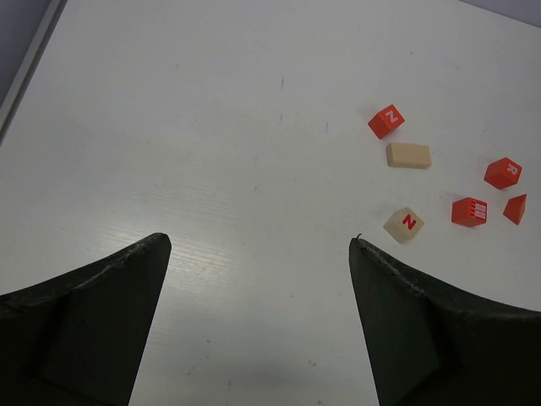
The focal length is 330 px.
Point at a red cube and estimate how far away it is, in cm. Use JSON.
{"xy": [468, 211], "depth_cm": 42.9}
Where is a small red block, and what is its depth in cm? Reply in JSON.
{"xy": [387, 120], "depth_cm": 43.8}
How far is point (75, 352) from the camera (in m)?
0.08
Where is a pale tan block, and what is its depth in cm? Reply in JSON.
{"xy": [402, 156], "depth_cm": 44.7}
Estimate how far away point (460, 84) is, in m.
0.52
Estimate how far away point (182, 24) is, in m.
0.45
